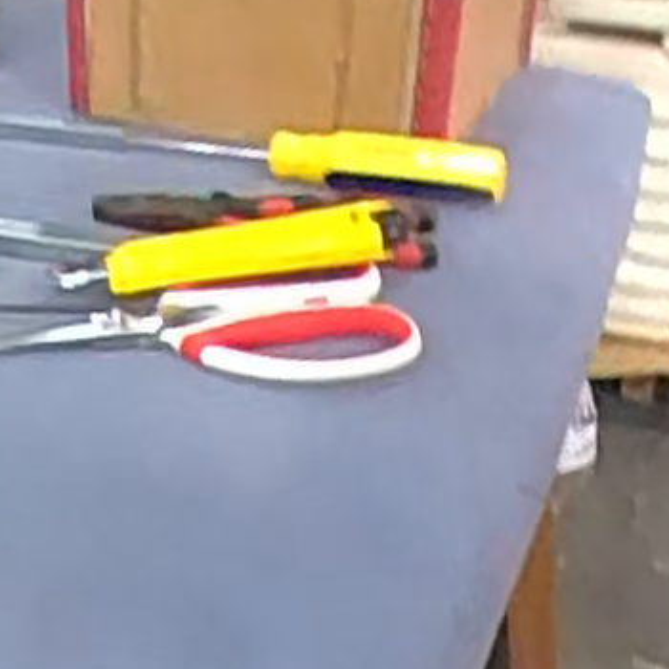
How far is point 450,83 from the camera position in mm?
750

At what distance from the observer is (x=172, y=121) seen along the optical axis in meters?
0.790

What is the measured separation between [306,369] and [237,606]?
0.128 m

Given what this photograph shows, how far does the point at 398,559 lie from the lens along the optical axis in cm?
49.8

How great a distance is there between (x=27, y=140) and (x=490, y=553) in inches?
14.92

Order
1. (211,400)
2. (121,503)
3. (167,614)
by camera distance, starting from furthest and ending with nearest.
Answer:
(211,400) → (121,503) → (167,614)

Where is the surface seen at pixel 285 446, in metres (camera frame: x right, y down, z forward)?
(-0.018, 0.040, 0.534)

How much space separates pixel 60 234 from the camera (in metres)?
0.652

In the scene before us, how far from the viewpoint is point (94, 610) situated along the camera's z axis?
444 mm

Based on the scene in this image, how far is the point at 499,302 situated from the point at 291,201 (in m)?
0.124

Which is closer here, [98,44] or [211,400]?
[211,400]

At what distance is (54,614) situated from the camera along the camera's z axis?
17.35 inches

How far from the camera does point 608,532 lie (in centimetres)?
176.8

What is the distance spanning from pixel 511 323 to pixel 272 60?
0.207 meters

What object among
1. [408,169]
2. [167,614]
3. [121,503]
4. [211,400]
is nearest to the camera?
[167,614]

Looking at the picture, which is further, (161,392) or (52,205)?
(52,205)

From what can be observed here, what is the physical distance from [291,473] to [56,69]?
47.1cm

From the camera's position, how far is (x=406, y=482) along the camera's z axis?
1.743 ft

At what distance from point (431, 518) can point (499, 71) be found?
0.390m

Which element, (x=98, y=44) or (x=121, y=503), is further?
(x=98, y=44)

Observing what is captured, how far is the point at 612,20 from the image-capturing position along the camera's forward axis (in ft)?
5.563

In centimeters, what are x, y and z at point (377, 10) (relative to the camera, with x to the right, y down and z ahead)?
(2.1, -15.7, 71.4)

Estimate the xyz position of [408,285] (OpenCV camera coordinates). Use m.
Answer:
(0.031, -0.021, 0.638)
